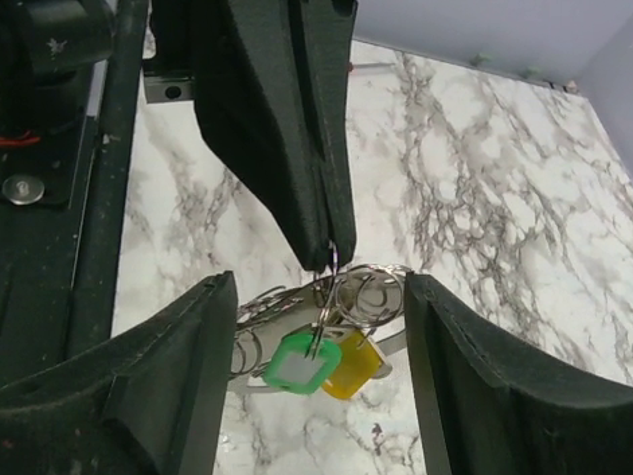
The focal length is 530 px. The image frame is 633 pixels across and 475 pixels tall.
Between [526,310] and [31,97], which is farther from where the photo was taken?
[526,310]

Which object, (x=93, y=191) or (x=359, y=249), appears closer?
(x=93, y=191)

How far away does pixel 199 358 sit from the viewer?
0.112 metres

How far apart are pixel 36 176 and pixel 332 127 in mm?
374

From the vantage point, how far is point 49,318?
399 mm

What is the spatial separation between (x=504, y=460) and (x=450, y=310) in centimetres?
5.1

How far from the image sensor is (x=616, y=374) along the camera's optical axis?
0.551 metres

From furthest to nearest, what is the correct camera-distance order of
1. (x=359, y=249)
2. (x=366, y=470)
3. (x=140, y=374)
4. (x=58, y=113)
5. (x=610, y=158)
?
(x=610, y=158) → (x=359, y=249) → (x=58, y=113) → (x=366, y=470) → (x=140, y=374)

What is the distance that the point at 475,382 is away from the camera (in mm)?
75

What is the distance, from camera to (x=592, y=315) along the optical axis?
58.6cm

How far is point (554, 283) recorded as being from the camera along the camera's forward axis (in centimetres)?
59.4

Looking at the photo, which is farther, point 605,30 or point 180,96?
point 605,30

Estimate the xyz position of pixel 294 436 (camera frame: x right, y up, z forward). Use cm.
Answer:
(-1.6, -15.2, 41.0)

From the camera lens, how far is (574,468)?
0.049m

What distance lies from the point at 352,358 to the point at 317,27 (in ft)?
0.357

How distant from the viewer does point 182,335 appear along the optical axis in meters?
0.102

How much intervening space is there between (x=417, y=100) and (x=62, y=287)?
0.486 metres

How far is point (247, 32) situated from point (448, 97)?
620mm

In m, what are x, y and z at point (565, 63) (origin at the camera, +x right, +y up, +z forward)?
(0.427, 0.298, 0.873)

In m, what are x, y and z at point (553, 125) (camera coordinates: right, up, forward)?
(0.359, 0.169, 0.776)

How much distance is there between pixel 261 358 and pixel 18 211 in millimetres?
339

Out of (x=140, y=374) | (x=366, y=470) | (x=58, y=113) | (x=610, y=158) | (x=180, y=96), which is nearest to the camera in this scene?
(x=140, y=374)

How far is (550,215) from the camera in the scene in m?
0.658
